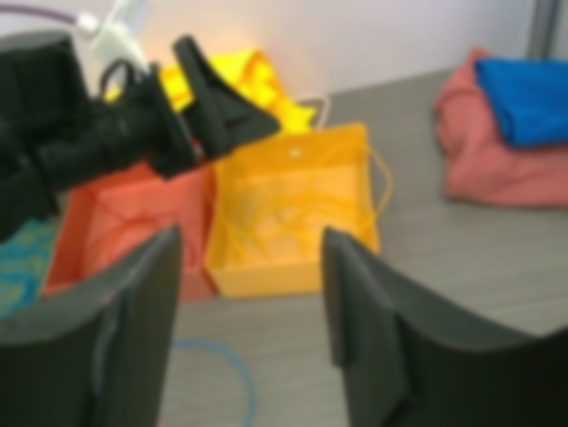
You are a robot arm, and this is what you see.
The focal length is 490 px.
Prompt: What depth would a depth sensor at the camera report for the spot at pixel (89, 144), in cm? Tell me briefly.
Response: 36.1 centimetres, roughly.

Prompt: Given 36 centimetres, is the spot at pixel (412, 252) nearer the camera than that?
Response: No.

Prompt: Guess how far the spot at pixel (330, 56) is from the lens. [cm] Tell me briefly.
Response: Somewhere near 72.1 centimetres.

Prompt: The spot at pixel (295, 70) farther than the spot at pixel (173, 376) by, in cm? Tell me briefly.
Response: Around 23.1 centimetres, I think.

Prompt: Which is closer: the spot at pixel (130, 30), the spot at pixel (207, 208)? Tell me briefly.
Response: The nearer one is the spot at pixel (130, 30).

